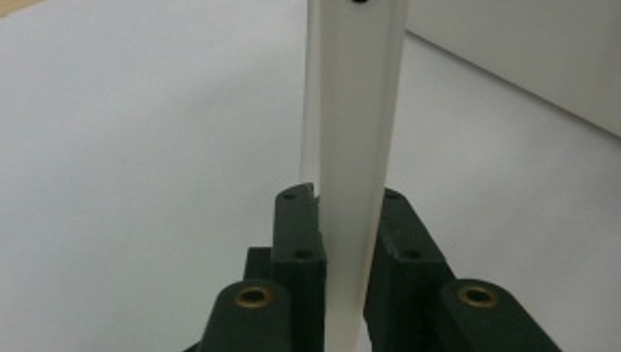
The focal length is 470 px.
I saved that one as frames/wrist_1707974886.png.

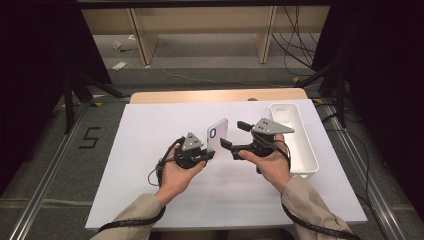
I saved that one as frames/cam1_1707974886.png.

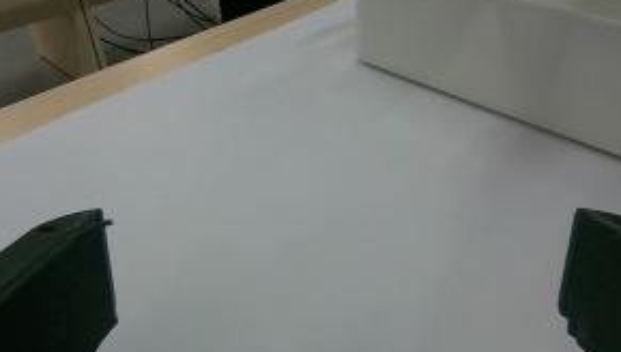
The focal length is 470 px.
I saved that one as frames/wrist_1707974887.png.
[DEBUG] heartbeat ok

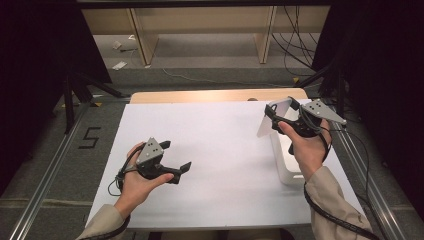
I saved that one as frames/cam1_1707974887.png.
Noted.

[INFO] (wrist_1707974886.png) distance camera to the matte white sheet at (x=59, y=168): 23.7 cm.
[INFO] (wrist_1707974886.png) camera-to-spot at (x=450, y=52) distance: 31.5 cm.
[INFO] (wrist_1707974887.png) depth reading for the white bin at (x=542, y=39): 33.5 cm.
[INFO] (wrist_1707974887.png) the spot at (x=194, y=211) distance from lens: 30.2 cm.
